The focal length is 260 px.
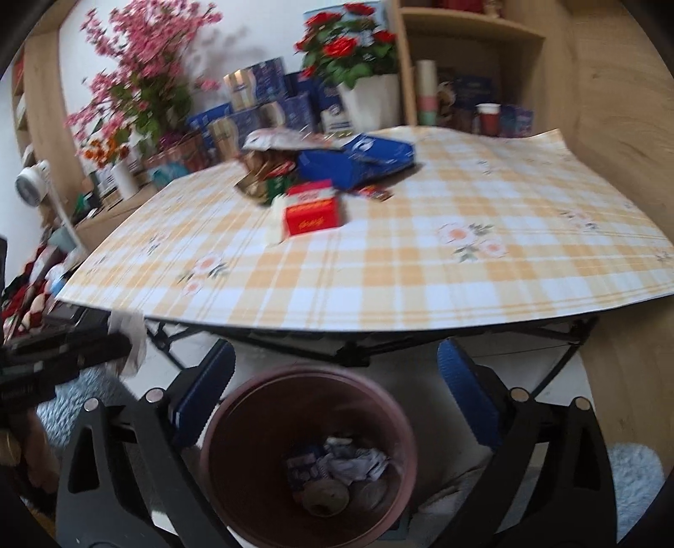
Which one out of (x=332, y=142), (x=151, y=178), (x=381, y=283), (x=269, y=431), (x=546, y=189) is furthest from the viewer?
(x=151, y=178)

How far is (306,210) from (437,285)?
0.153 m

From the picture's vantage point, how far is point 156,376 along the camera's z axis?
2.321 ft

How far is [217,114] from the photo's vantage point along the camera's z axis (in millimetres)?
843

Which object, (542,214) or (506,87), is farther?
(506,87)

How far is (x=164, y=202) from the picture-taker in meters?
0.521

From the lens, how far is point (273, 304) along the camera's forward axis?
20.4cm

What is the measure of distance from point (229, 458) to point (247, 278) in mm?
266

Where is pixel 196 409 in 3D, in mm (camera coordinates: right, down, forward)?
(-49, 48, 71)

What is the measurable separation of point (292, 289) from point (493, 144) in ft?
1.851

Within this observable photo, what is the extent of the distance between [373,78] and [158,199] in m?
0.642

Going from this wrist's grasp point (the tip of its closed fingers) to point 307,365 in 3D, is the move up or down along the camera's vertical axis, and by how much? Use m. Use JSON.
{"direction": "down", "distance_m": 0.092}

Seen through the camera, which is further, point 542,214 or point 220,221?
point 220,221

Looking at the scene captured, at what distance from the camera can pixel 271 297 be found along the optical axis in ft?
0.691

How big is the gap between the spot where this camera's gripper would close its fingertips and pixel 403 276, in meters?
0.097

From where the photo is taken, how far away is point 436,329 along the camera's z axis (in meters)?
0.162

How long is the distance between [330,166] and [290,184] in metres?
0.066

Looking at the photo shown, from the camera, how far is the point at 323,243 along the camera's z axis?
25.7 centimetres

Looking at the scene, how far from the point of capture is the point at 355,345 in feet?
1.201

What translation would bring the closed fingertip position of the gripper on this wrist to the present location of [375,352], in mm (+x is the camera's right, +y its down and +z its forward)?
(52, 81, 228)

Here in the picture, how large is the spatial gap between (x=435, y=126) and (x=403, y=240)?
54.8cm

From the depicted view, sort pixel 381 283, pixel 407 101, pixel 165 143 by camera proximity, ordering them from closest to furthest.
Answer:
pixel 381 283 → pixel 407 101 → pixel 165 143

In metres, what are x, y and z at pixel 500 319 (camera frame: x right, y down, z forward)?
(0.114, 0.035, 0.155)

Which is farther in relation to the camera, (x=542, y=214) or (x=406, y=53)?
(x=406, y=53)

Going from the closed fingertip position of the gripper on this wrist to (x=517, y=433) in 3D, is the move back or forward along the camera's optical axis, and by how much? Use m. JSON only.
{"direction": "back", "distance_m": 0.083}

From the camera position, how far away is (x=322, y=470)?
0.364m

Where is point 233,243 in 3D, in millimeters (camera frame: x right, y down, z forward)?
(-124, -31, 291)
